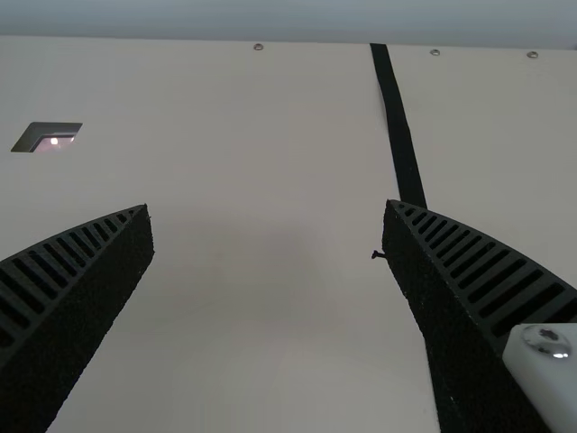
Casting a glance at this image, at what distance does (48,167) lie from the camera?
36.5 centimetres

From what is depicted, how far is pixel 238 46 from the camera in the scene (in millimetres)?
513

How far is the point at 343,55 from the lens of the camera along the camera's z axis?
1.640 feet

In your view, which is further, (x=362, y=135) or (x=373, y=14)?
(x=373, y=14)

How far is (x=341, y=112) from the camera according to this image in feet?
1.392

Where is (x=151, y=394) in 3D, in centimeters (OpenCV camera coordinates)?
(-9.4, 12.2, 24.0)

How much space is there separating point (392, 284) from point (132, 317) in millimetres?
208

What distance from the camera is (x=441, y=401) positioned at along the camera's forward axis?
0.782 ft

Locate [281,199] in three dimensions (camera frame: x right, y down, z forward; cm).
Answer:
(-0.7, -1.6, 34.3)

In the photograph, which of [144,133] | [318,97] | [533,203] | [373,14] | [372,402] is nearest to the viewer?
[372,402]

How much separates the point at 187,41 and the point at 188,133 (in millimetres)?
211

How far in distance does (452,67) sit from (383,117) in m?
0.159

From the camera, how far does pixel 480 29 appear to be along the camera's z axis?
52.7 cm

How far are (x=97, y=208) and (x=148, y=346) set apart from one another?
5.89 inches

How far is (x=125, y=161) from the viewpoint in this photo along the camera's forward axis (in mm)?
371

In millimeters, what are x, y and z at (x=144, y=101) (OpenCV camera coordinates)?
(-178, -141, 433)

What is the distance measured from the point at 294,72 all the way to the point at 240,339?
1.166 ft

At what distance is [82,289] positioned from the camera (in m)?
0.083

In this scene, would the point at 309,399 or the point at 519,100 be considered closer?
the point at 309,399

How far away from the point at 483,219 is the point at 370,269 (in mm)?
126

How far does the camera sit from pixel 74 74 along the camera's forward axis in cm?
46.7

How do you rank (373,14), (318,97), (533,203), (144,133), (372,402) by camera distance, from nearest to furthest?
(372,402) → (533,203) → (144,133) → (318,97) → (373,14)

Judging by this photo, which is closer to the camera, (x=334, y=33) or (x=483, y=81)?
(x=483, y=81)
